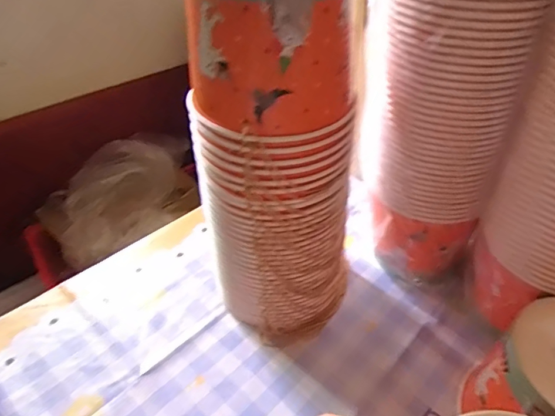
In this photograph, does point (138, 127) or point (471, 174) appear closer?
point (471, 174)

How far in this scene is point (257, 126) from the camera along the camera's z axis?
350mm

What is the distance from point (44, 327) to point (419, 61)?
20.33 inches

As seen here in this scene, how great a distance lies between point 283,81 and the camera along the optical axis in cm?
33.1

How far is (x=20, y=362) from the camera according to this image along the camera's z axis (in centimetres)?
51.7

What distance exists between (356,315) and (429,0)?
0.371m

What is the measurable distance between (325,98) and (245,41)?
3.17 inches

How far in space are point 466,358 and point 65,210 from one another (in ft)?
2.511

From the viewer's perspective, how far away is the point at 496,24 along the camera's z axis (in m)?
0.325

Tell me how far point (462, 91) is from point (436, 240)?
8.01 inches

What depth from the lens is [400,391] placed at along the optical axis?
0.463 m

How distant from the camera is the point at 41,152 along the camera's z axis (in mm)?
968

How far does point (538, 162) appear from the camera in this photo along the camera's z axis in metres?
0.344

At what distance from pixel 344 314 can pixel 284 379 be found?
11.1cm

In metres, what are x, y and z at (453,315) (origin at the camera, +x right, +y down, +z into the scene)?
(0.228, 0.139, 0.525)

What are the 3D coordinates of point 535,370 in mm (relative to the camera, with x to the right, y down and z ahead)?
(221, 140, 340)

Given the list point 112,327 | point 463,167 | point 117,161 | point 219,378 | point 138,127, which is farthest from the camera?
point 138,127

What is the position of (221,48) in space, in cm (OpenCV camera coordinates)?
(-4.1, -12.2, 32.9)

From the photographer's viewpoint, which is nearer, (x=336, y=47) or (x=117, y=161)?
(x=336, y=47)

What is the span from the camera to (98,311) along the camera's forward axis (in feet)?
1.844

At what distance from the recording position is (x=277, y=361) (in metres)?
0.502

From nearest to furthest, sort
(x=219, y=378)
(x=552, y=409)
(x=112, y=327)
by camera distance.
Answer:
(x=552, y=409) → (x=219, y=378) → (x=112, y=327)

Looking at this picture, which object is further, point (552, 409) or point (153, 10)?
point (153, 10)
